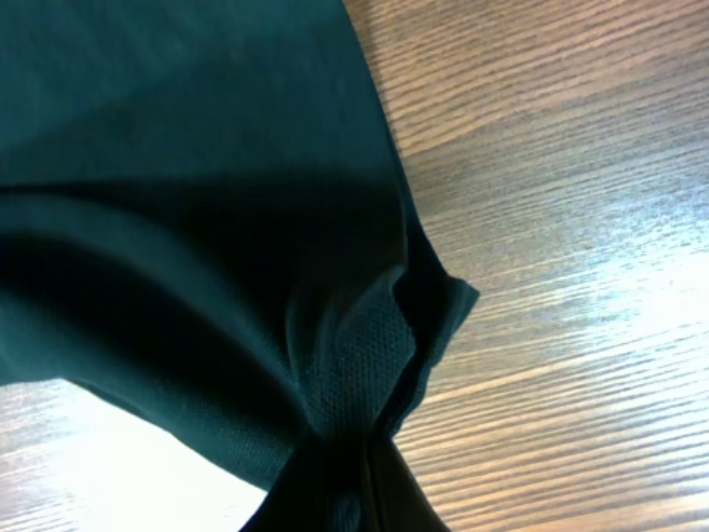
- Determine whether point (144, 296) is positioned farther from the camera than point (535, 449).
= No
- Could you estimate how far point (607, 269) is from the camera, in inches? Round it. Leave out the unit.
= 9
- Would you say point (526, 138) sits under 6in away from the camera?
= No
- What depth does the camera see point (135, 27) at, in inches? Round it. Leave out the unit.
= 7
